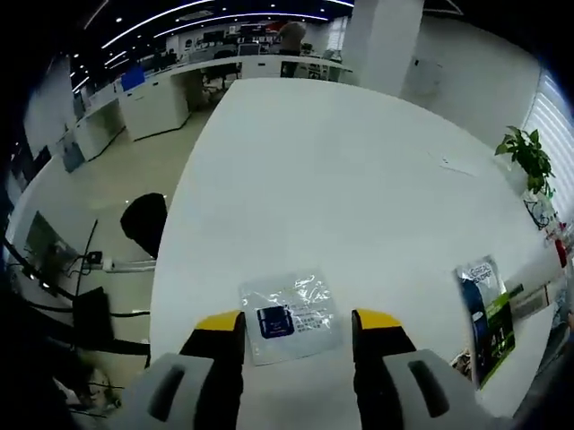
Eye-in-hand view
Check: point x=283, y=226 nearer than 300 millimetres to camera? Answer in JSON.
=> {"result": true}
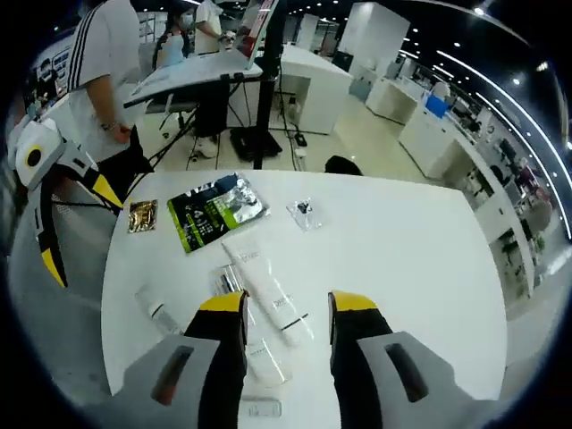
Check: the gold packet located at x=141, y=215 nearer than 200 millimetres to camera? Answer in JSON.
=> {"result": false}
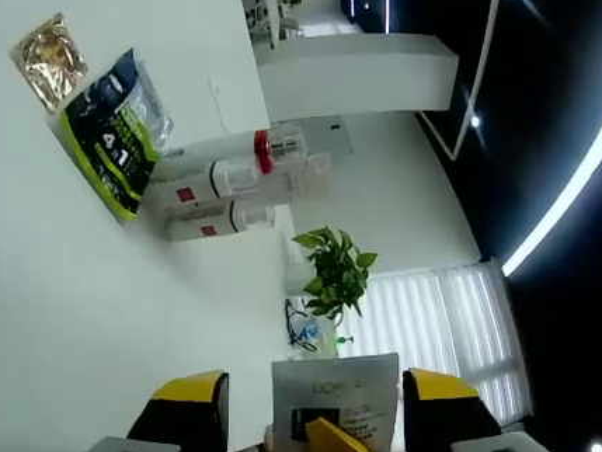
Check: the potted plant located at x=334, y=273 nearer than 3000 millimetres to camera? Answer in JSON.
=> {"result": true}
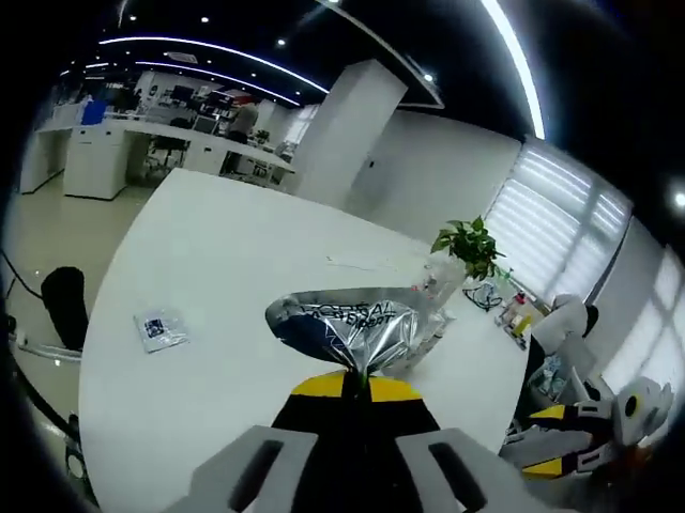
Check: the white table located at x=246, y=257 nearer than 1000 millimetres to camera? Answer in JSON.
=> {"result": true}
